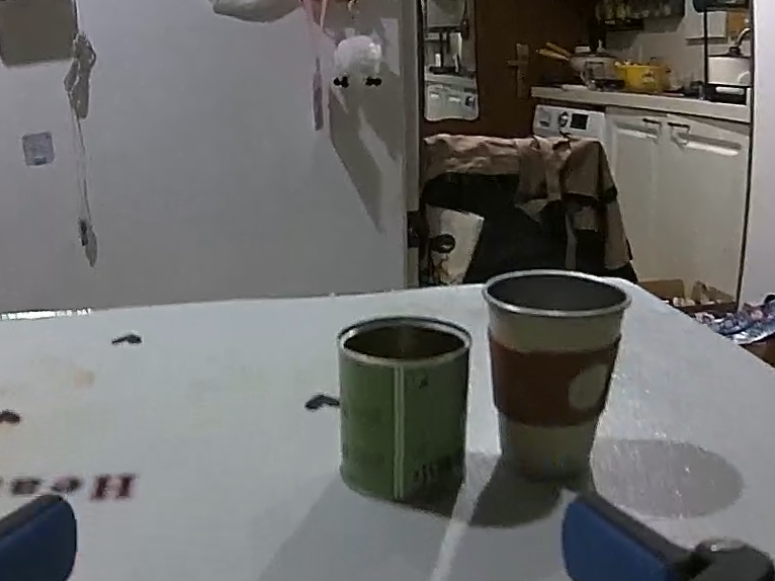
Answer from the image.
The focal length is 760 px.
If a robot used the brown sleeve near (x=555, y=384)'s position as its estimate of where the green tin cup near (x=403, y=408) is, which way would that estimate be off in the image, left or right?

right

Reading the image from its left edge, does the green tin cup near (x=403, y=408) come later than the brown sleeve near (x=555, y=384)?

no

